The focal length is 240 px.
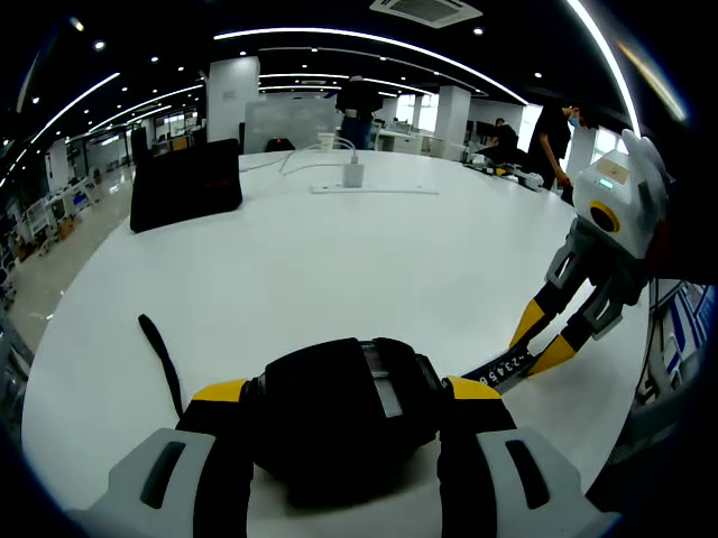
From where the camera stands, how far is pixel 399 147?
3.016 m

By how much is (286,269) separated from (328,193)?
26.9 centimetres

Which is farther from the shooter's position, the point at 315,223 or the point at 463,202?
the point at 463,202

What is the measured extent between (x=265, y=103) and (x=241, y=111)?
3.082 metres

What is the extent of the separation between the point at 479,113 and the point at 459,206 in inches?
254.67

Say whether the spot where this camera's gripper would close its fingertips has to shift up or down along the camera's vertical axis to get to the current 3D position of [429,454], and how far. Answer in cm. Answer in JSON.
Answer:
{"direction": "down", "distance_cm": 5.5}

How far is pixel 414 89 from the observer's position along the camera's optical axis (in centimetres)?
483.0

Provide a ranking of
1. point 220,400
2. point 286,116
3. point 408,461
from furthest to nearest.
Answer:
point 286,116, point 408,461, point 220,400

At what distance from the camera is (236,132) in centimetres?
307.4

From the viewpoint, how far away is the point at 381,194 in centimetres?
49.2

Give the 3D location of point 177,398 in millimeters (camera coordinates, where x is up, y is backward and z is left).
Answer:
(-90, -119, 129)

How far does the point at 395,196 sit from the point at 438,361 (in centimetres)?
39.5

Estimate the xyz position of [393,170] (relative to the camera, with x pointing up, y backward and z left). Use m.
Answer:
(0.335, -0.711, -0.124)

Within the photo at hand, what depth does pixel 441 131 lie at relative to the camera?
188.42 inches

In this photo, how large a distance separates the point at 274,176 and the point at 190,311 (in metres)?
0.483

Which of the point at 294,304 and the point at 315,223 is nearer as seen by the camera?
the point at 294,304

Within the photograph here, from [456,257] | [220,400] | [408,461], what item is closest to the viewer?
[220,400]

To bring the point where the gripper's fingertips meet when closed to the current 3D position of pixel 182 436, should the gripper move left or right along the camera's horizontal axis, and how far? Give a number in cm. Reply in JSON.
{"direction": "left", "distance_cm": 6.1}

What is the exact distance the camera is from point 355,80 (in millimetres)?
1911

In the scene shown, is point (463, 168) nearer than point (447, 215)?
No

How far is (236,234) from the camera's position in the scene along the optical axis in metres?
0.308

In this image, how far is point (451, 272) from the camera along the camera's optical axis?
27.6 centimetres

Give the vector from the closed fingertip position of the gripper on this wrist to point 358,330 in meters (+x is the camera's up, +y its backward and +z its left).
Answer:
(0.012, -0.081, 0.001)

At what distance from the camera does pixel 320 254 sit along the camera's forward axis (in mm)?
282

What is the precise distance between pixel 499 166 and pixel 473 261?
109.8 centimetres

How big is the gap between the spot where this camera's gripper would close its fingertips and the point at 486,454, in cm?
7.6

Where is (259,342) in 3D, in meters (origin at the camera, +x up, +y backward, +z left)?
(-0.055, -0.175, 0.077)
